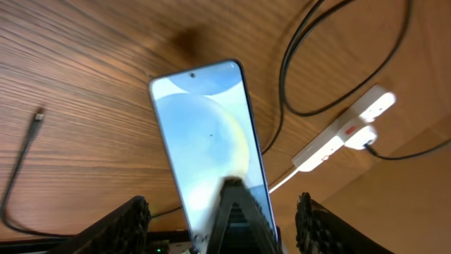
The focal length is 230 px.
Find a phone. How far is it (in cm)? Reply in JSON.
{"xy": [199, 96], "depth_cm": 17.4}
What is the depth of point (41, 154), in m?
0.246
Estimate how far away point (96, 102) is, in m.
0.226
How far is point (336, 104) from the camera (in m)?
0.381
